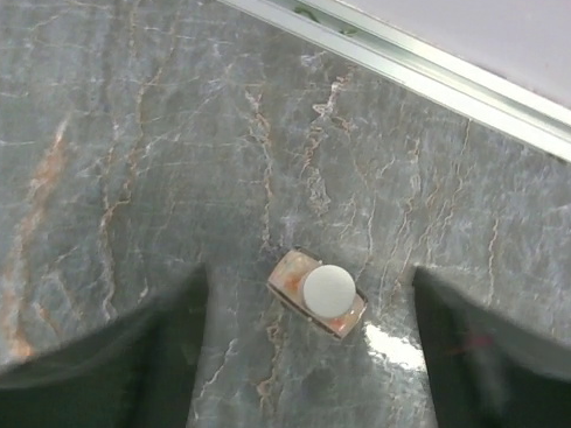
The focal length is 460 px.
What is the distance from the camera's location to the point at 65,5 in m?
0.219

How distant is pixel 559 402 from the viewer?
0.190ft

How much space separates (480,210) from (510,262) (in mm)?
27

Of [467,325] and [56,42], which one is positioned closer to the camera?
[467,325]

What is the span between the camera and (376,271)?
198 mm

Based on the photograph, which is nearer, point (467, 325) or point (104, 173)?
point (467, 325)

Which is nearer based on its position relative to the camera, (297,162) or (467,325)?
(467,325)

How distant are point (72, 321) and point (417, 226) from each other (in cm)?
15.1

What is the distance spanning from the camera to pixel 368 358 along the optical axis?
0.191 meters

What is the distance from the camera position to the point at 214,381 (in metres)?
0.188

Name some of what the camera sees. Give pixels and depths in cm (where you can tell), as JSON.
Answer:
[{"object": "aluminium rail", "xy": [413, 53], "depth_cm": 22.2}, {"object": "small nail polish bottle", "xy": [319, 292]}]

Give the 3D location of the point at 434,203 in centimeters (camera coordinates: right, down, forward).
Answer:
(6.8, -0.5, 20.5)

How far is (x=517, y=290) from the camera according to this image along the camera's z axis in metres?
0.198

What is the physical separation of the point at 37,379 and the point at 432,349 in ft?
0.315

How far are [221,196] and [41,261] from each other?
3.10 inches

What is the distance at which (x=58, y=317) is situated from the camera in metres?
0.192

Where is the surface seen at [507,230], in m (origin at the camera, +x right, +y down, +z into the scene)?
(0.102, 0.008, 0.203)

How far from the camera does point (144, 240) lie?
0.652 feet
